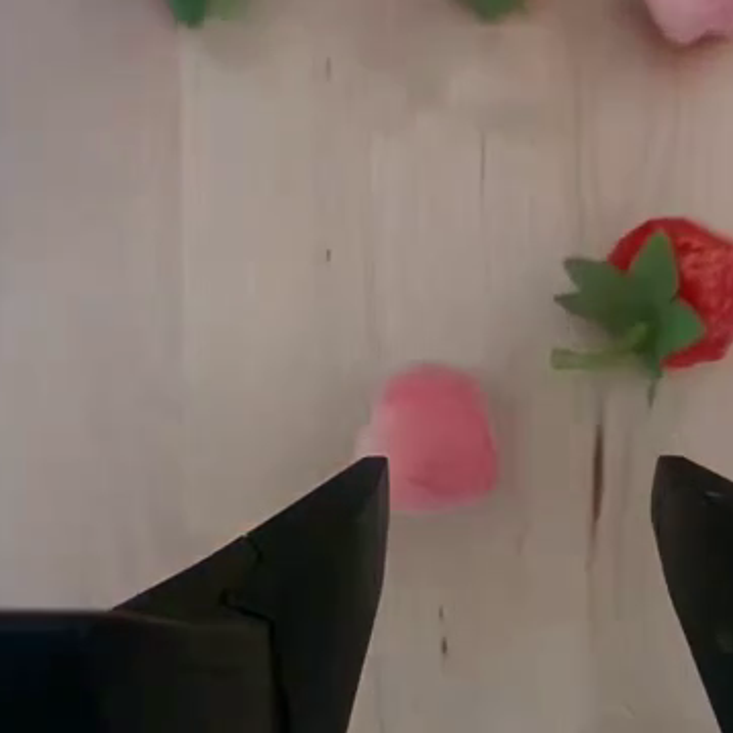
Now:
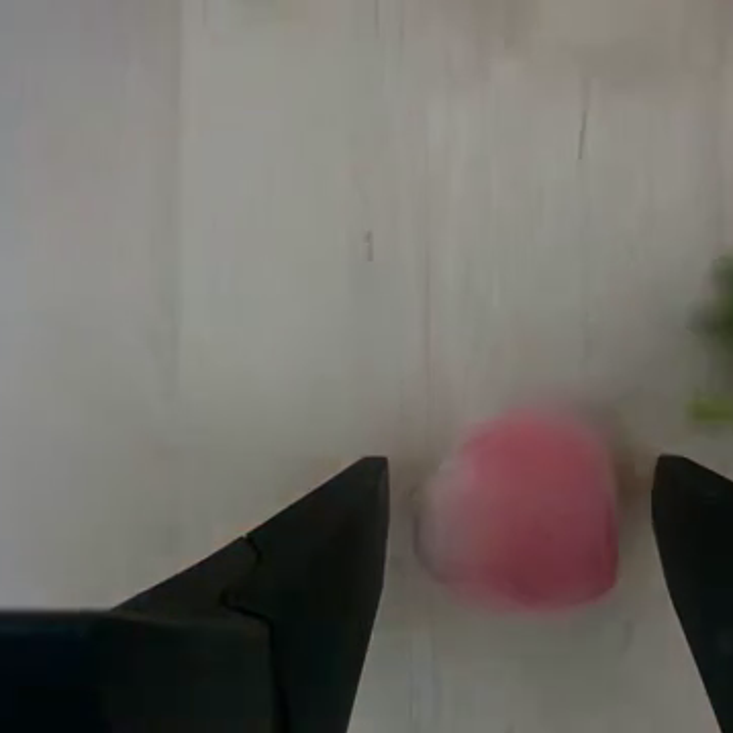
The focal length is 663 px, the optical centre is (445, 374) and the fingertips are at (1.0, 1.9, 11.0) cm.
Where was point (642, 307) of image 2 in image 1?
[521, 289]
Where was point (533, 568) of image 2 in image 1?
[439, 475]
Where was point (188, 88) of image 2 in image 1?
[187, 132]
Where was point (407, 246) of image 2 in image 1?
[355, 252]
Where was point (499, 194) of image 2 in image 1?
[422, 212]
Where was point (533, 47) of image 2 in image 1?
[449, 104]
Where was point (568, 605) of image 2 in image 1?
[469, 497]
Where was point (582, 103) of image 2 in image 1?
[482, 144]
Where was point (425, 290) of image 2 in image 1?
[368, 285]
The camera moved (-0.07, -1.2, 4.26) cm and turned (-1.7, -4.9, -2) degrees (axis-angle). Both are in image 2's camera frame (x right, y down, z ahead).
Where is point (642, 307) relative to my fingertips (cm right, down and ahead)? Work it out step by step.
Match in image 1: (521, 289)
Lens distortion: small
With the camera's turn undone = (521, 289) rotated by (1.7, 4.9, 2) degrees = (583, 271)
Disparity in x = 583 - 642 = -59 px
Pixels from centre = 583 - 445 = 138 px
Depth = (focal length · move right - pixels from centre · move ahead) / disparity = (663 · (-0.07) - 138 · 4.26) / (-59) = (-46.41 - 587.88) / (-59) = -634.29 / (-59) = 10.8 cm
Right of the camera = (x - centre x) · depth / focal length = (642 - 445) · 10.8 / 663 = 3.2 cm
Down from the camera = (y - centre y) · depth / focal length = (307 - 374) · 10.8 / 663 = -1.1 cm
From the fingertips = (right, down, depth) - fingertips = (3.2, -1.1, 10.8) - (1.0, 1.9, 11.0) = (2.2, -3.0, -0.2) cm
Would closing now pinch that exact spot? no
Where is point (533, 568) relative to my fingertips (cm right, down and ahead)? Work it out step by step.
Match in image 1: (439, 475)
Lens distortion: small
With the camera's turn undone = (439, 475) rotated by (1.7, 4.9, 2) degrees = (493, 456)
Disparity in y = 456 - 568 = -112 px
Pixels from centre = 456 - 374 = 82 px
Depth = (focal length · move down - pixels from centre · move ahead) / disparity = (663 · (-1.2) - 82 · 4.26) / (-112) = (-795.6 - 349.32) / (-112) = -1144.92 / (-112) = 10.2 cm
Right of the camera = (x - centre x) · depth / focal length = (533 - 445) · 10.2 / 663 = 1.4 cm
Down from the camera = (y - centre y) · depth / focal length = (568 - 374) · 10.2 / 663 = 3.0 cm
From the fingertips = (right, down, depth) - fingertips = (1.4, 3.0, 10.2) - (1.0, 1.9, 11.0) = (0.4, 1.1, -0.8) cm
Would closing now pinch that exact spot? yes
